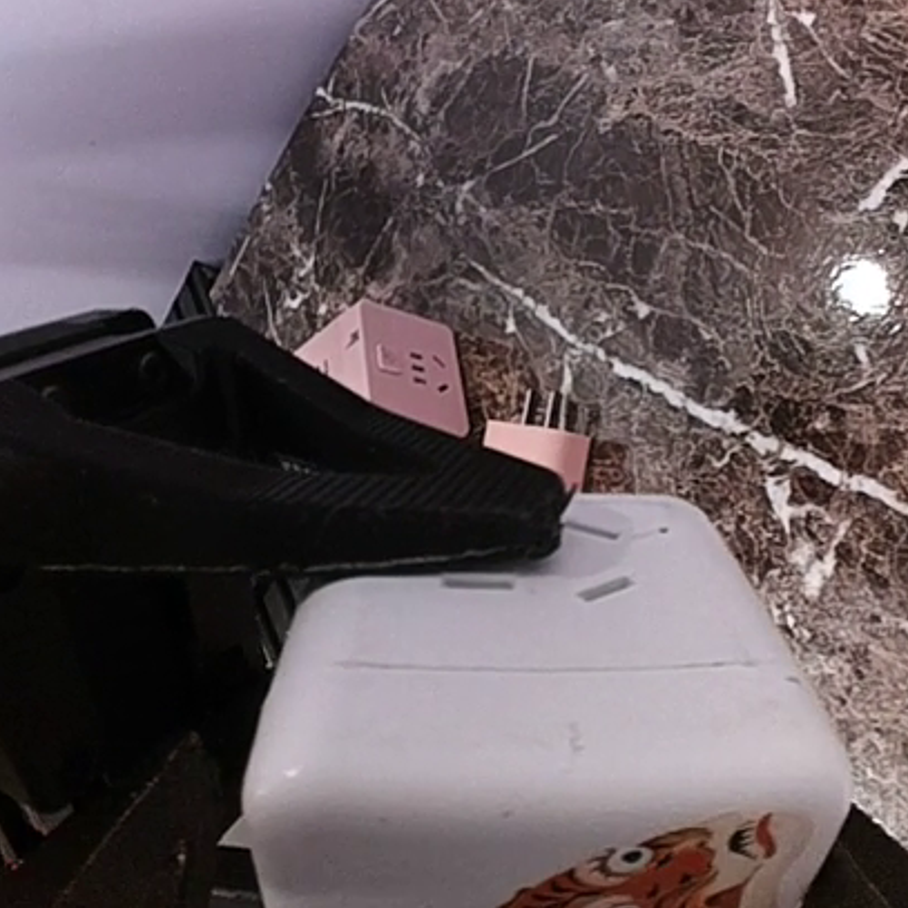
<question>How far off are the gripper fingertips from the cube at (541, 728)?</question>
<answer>1.6 in.</answer>
